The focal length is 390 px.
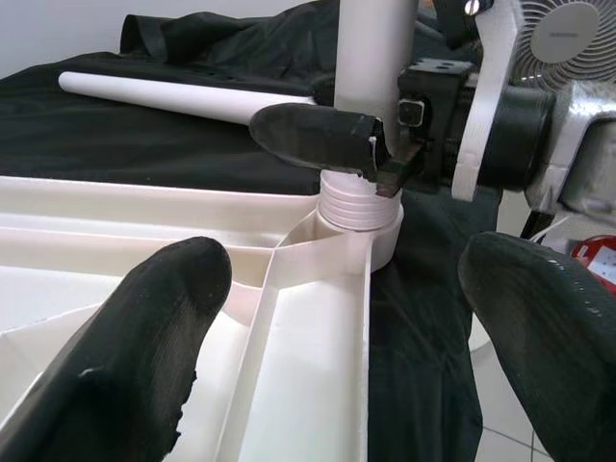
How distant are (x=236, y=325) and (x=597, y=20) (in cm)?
45.5

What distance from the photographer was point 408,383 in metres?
0.20

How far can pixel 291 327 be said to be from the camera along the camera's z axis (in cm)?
20.2

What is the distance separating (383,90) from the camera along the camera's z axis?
18.4 cm

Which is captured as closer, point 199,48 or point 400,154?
point 400,154

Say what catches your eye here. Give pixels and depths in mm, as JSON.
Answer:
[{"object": "fan", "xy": [562, 35], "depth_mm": 414}]

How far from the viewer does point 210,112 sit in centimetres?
40.1

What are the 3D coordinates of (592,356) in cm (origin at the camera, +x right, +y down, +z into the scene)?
(4.2, 2.0, 5.9)

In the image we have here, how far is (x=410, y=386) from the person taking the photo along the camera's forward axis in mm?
195

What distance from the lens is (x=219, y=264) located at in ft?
0.32

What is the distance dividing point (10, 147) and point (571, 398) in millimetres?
459

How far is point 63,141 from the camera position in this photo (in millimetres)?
380

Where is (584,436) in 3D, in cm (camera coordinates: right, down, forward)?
(4.3, 3.4, 6.2)

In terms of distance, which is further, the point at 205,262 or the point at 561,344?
the point at 205,262

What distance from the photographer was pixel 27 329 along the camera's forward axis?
17.1 centimetres

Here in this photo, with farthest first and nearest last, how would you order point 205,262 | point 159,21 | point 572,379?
point 159,21 → point 205,262 → point 572,379

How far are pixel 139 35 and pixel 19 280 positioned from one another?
46.9 centimetres

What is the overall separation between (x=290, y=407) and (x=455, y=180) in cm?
12.5
